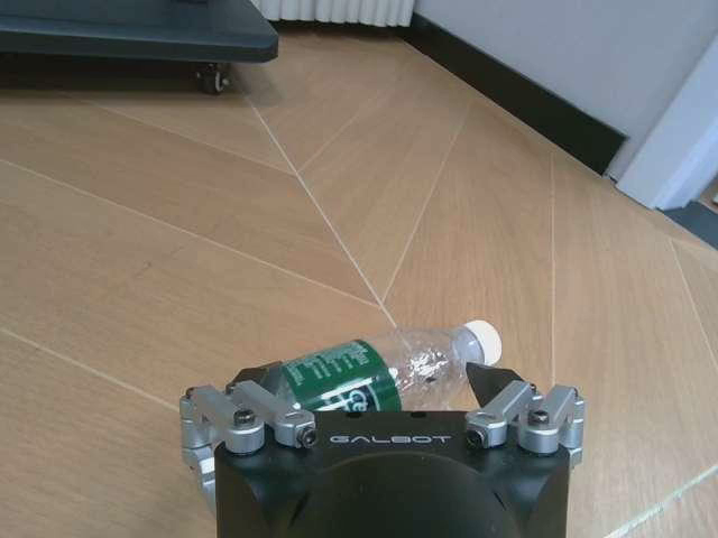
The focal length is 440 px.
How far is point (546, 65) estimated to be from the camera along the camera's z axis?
2.190 ft

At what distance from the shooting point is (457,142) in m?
0.62

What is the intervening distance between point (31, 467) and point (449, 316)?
28.7 centimetres

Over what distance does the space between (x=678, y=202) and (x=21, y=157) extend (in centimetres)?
76.8

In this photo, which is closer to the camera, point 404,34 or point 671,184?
point 671,184

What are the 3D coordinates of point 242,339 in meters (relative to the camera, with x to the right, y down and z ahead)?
(-0.077, 0.046, 0.307)

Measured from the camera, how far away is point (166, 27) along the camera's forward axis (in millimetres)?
479

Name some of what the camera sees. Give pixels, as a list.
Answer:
- bottle [383, 369]

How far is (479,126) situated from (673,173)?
26.9 centimetres

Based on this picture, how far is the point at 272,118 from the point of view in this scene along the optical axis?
1.862ft

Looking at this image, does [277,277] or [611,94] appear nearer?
[277,277]

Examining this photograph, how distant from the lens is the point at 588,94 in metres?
0.62

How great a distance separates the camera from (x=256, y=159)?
486 mm

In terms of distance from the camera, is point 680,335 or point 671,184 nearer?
point 680,335

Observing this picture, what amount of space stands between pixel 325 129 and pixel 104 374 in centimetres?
41.1

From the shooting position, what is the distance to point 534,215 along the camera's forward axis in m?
0.51

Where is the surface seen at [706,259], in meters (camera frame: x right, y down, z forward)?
(0.418, -0.016, 0.515)

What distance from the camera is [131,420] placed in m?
0.25
